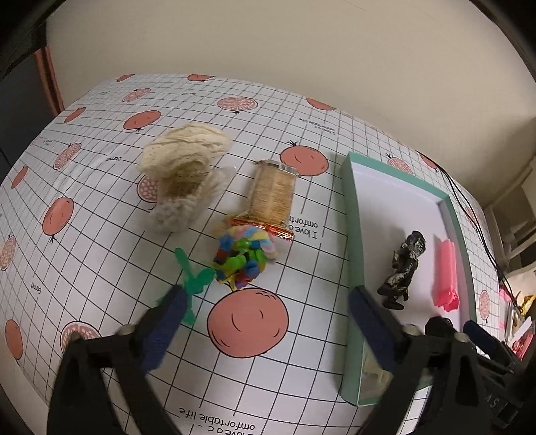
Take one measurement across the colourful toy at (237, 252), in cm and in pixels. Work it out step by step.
Actual span ≈ 4.0 cm
Edges: (222, 236), (258, 274)
Span in the image = √((258 - 222)² + (274 - 236)²) = 52 px
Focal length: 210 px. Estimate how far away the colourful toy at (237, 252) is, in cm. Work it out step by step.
Distance from the camera = focal length × actual span / span in the image = 210 × 4.0 / 52 = 16.2 cm
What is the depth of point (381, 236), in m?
0.23
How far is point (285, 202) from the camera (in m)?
0.19
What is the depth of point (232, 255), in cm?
15.3
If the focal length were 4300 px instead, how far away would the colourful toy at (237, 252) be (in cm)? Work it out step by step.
Distance from the camera = focal length × actual span / span in the image = 4300 × 4.0 / 52 = 330.8 cm
